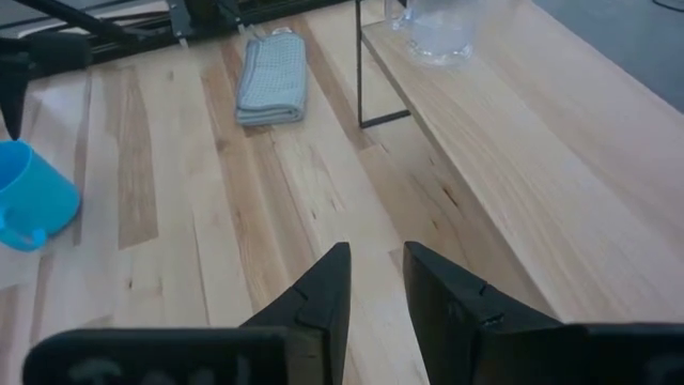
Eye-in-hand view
(1) How much more must the gripper move forward for its fingers to be level with the blue mug at pixel x=39, y=196? Use cm. Digits only.
Solution: 26.1
(2) To get my fingers lined up with the blue mug at pixel x=39, y=196, which way and how far do I move sideways? Use cm.
Solution: left 34.9
